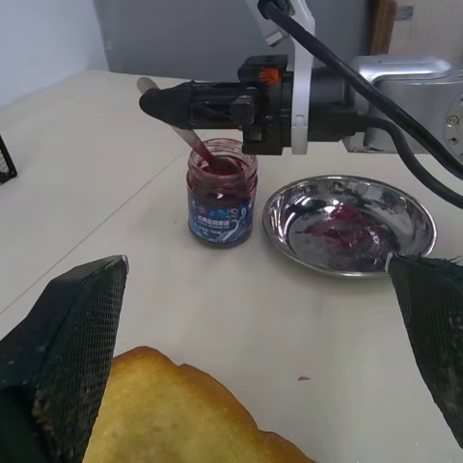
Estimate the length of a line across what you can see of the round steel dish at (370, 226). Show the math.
Physical span ~ 13.6 cm
Edges: (263, 226), (435, 226)
Apparent span = 435 - 263 = 172 px
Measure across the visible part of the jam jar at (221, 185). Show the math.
Physical span ~ 8.8 cm
Edges: (221, 139), (221, 247)
Apparent span = 247 - 139 = 108 px
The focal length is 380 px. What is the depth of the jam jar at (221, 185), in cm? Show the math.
Depth = focal length * physical span / apparent span = 380 * 8.8 / 108 = 31.0 cm
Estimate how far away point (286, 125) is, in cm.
23.3
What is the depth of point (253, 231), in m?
0.345
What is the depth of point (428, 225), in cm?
30.4
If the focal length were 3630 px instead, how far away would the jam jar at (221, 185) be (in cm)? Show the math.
Depth = focal length * physical span / apparent span = 3630 * 8.8 / 108 = 295.8 cm
